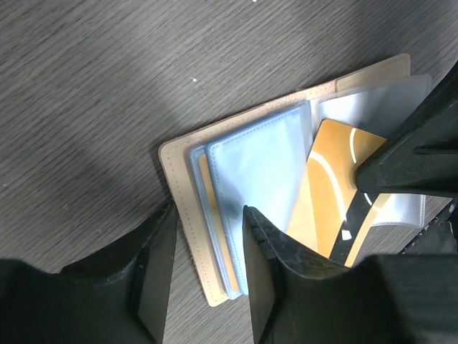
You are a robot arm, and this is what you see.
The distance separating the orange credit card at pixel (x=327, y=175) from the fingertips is 77 millimetres.
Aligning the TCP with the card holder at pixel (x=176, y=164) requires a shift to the left.
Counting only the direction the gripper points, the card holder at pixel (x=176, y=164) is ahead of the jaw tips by 14 millimetres.
